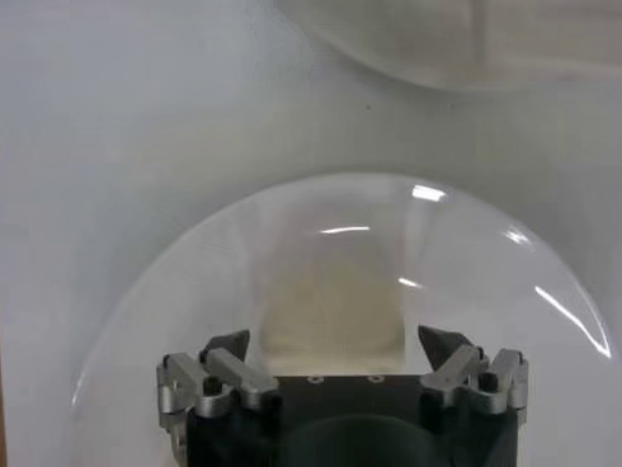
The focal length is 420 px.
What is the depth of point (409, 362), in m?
0.25
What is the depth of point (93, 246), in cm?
23.8
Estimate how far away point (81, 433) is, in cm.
21.5
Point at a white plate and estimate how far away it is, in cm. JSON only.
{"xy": [354, 255], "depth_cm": 23.7}
